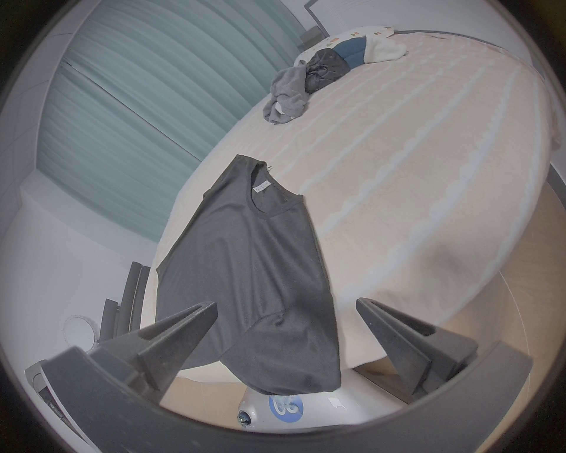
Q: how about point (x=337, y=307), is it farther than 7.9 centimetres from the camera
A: yes
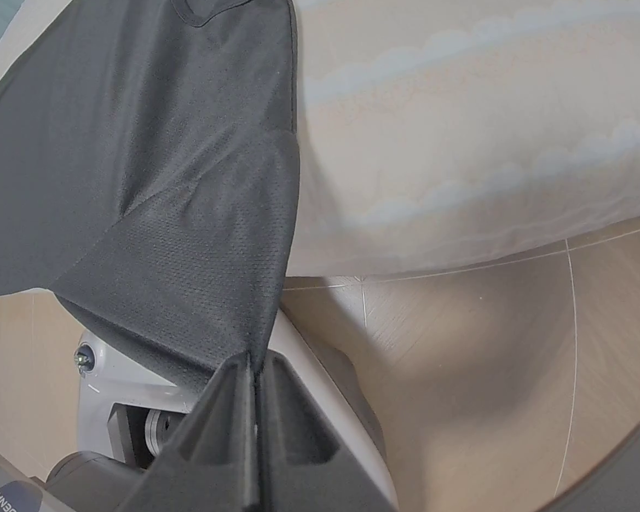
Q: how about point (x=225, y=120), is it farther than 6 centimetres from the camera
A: yes
